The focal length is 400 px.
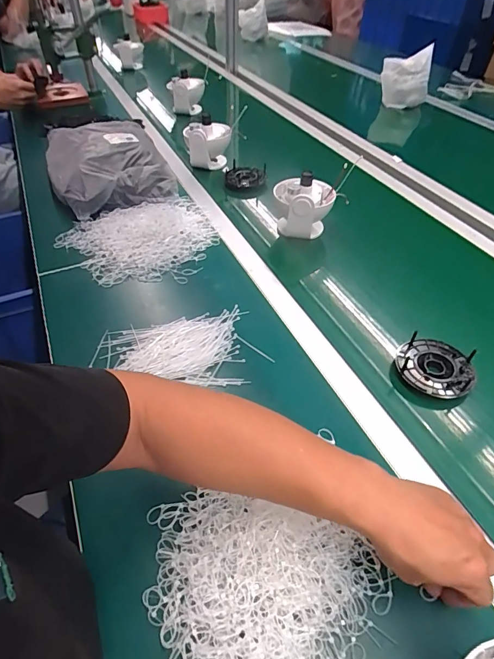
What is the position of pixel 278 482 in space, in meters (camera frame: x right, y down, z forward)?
(0.026, 0.128, 0.332)

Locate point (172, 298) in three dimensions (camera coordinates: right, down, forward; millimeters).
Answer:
(-128, -53, 684)

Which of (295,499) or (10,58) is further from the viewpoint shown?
(10,58)

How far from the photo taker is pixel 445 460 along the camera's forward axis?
50.5 cm

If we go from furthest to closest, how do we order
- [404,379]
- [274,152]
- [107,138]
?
[274,152] → [107,138] → [404,379]

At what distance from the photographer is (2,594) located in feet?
0.73

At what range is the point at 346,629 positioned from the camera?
35.4cm

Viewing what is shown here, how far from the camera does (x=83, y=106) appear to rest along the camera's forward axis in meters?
1.41

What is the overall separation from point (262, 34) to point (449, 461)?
101.58 inches

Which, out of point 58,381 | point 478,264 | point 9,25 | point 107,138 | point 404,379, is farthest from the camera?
point 9,25

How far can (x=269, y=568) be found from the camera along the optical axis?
0.36m

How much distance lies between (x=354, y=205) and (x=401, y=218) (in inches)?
4.26

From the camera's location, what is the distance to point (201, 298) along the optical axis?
2.209ft

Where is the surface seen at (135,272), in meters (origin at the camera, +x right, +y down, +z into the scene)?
(-0.203, -0.104, 0.731)

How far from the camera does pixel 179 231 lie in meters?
0.81

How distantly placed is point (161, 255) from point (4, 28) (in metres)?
2.04

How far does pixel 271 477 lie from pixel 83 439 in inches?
6.04

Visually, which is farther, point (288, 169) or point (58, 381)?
point (288, 169)

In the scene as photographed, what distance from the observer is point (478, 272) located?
831mm

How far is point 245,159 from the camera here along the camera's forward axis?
109.9cm

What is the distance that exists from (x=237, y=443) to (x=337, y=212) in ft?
2.07

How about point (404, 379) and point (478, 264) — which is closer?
point (404, 379)

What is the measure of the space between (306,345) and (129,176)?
53.8 cm
